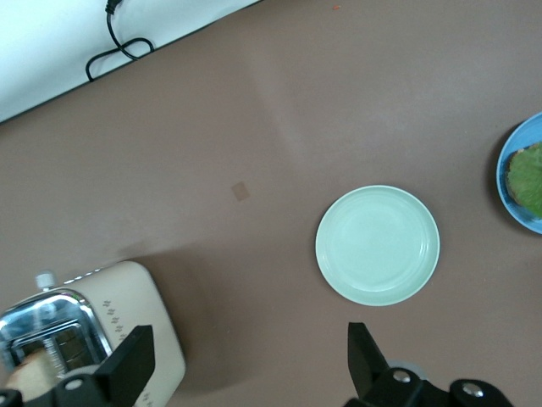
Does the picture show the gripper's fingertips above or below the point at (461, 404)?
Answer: above
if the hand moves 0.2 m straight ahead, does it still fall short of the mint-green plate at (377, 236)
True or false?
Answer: true
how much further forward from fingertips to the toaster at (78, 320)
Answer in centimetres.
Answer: 25.3 cm
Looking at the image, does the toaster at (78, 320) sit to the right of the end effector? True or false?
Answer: false
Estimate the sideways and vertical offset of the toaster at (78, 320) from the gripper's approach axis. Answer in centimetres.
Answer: left by 24.6 cm; down by 10.8 cm
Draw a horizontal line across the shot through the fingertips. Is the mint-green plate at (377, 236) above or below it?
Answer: above
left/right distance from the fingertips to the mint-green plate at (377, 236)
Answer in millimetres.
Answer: right by 184 mm
